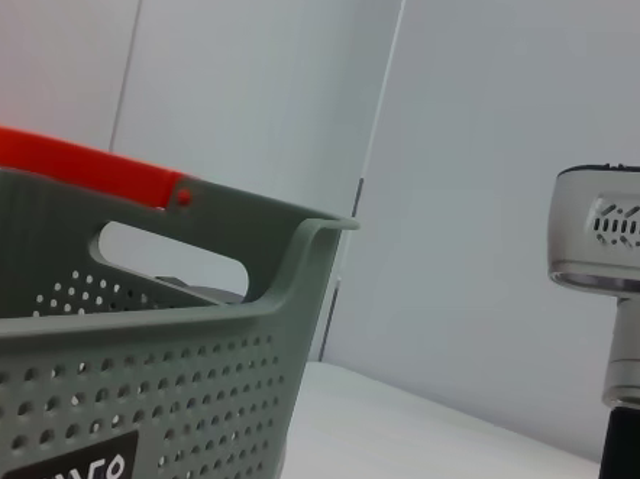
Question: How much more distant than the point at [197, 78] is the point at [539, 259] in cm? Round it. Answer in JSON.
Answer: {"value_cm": 20}

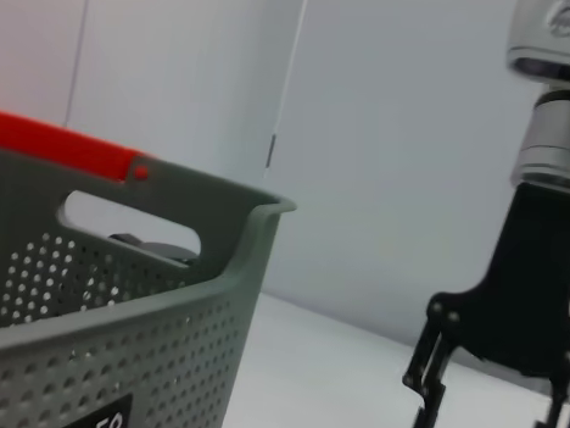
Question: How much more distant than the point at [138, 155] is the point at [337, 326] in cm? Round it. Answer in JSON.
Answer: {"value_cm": 41}

